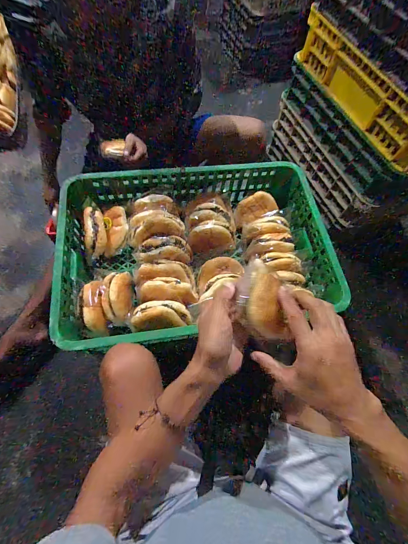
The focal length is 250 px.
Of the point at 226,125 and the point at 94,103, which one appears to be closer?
the point at 94,103

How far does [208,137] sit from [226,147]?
0.216 ft

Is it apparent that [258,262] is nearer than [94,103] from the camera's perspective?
Yes

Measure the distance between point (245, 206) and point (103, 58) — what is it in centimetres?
48.1

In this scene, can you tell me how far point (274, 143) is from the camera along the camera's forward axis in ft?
3.786

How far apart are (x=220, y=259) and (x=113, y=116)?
1.508ft

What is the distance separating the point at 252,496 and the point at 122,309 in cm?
42.4

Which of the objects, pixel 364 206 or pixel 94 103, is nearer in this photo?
pixel 94 103

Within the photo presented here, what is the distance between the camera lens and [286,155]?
1111mm

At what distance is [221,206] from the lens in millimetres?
709

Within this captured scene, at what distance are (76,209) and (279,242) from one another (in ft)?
1.672

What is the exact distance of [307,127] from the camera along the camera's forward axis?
0.949 meters

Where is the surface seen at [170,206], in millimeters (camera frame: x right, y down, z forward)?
(-91, -182, 698)

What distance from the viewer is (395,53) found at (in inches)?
24.94

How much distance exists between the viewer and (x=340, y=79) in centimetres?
77.8

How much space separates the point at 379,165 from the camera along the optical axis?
757mm

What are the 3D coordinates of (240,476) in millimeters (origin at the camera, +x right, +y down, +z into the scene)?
(63, 353, 442)

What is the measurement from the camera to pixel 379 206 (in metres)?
0.791

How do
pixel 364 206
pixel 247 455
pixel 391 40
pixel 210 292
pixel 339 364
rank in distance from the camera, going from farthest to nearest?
1. pixel 364 206
2. pixel 391 40
3. pixel 210 292
4. pixel 247 455
5. pixel 339 364

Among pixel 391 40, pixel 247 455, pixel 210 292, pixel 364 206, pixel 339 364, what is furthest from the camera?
pixel 364 206

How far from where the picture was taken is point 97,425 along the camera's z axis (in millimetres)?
394

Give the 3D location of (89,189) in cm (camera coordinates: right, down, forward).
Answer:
(-28.8, -20.9, 64.2)
